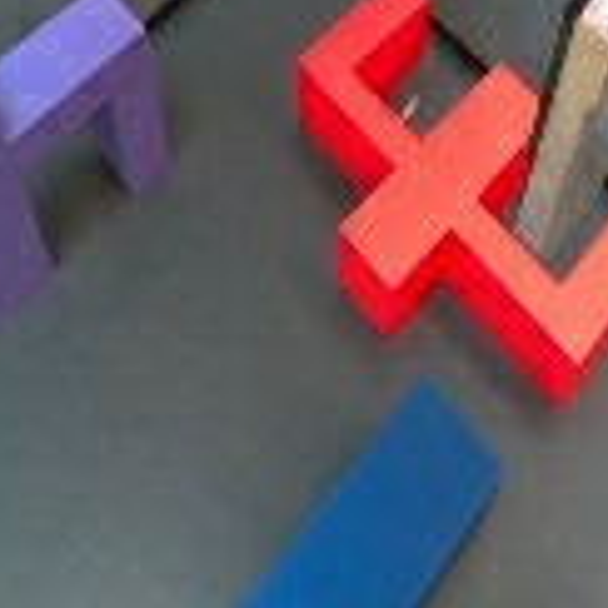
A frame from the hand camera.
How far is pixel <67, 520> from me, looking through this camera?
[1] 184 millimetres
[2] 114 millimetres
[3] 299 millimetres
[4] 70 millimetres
3
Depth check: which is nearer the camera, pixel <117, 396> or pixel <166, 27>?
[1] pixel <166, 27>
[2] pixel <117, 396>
2
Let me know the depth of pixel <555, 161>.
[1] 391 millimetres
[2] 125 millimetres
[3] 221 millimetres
2
